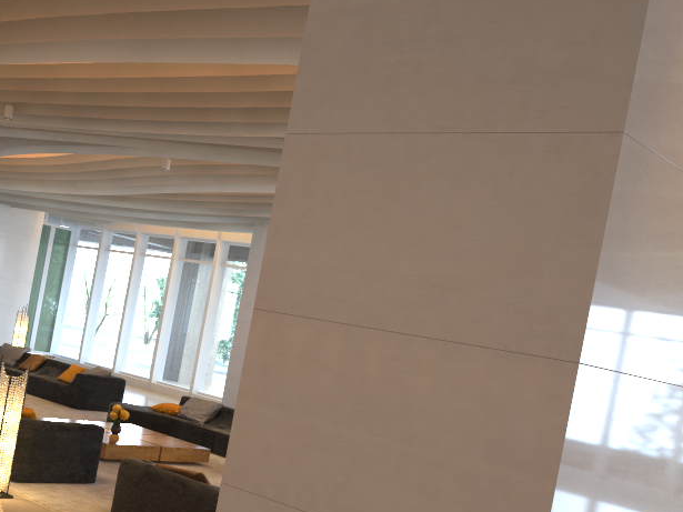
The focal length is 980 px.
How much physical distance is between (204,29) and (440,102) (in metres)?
3.70

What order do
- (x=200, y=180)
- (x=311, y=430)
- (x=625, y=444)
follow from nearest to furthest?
(x=625, y=444)
(x=311, y=430)
(x=200, y=180)

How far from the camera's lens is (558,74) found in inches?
113

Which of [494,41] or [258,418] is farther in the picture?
[258,418]

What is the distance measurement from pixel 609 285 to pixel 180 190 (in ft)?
38.6

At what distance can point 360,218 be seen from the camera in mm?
3226

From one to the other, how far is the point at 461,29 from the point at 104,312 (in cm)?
2120

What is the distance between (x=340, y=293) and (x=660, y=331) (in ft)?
3.26

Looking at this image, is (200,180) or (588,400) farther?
(200,180)

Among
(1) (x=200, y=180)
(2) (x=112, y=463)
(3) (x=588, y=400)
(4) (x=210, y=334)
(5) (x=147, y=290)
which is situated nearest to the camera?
(3) (x=588, y=400)

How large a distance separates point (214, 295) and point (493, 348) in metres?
18.3

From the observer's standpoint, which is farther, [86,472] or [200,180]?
[200,180]

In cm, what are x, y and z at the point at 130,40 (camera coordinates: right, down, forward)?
(-150, -153, 713)

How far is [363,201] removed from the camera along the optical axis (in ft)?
10.6

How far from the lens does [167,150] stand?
1061 cm

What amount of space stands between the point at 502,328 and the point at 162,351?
19.5 metres

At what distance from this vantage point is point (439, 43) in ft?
10.4

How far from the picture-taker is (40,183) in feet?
57.2

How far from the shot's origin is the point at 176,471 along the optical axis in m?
7.50

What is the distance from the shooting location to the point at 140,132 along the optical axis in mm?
10110

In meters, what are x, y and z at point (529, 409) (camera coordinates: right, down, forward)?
(0.52, 0.42, 2.71)

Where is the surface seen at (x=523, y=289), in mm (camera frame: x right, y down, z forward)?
(510, 96, 2798)

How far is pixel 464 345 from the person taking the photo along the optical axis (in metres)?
2.88
